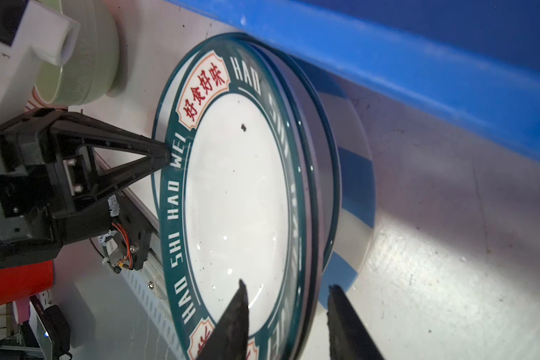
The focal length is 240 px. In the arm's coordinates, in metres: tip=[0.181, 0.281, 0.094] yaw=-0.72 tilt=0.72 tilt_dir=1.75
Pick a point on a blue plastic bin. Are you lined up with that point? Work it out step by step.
Blue plastic bin: at (503, 39)
Where the gripper would land if it went straight down: (286, 299)
Error right in the image ≈ 0.072 m
Error up in the image ≈ 0.103 m
Image right, in the arm's axes = (cos(yaw), sin(yaw)) = (cos(-0.72), sin(-0.72)) = (0.752, -0.659)
Image up, in the arm's axes = (-sin(yaw), cos(yaw)) = (0.659, 0.752)
Move = error right × image right + error up × image up = 0.072 × (0.752, -0.659) + 0.103 × (0.659, 0.752) = (0.122, 0.030) m
New position = tip + move = (0.181, 0.281) + (0.122, 0.030) = (0.303, 0.311) m
Length of the move = √(0.122² + 0.030²) = 0.126 m
Lined up (within 0.02 m)? 0.126 ≥ 0.02, so no
